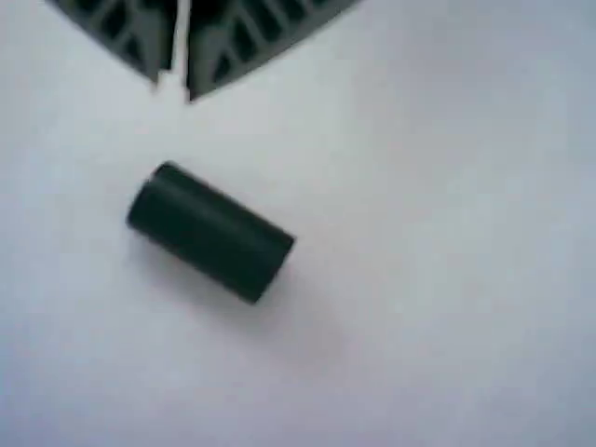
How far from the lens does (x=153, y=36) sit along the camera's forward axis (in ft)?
0.240
